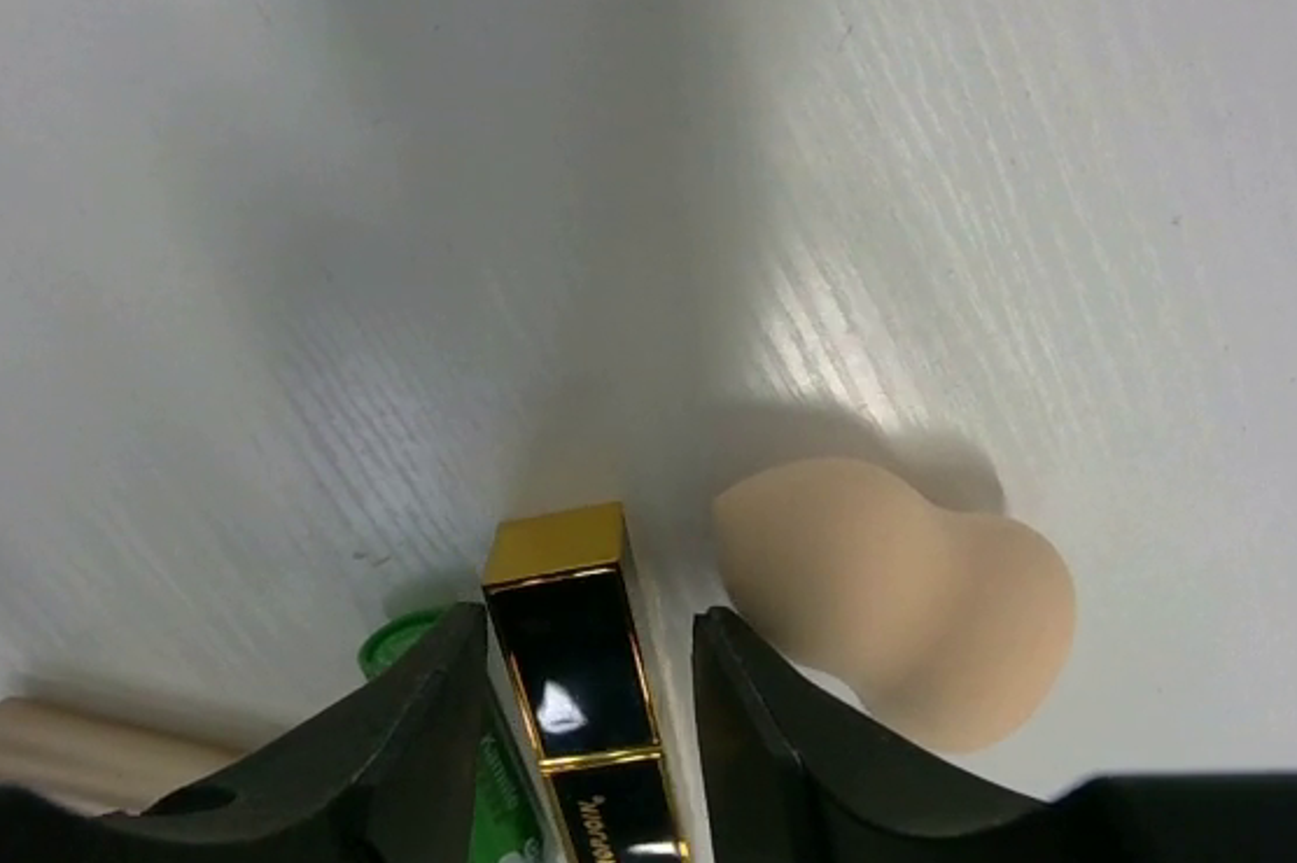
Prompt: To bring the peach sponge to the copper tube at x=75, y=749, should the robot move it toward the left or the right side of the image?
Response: left

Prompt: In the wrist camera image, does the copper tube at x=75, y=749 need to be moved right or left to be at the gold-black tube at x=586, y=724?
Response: right

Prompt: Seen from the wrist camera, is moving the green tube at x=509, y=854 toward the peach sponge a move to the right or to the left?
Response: right

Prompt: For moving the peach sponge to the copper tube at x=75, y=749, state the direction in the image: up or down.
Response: down

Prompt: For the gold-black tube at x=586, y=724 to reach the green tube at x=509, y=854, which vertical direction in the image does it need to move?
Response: down

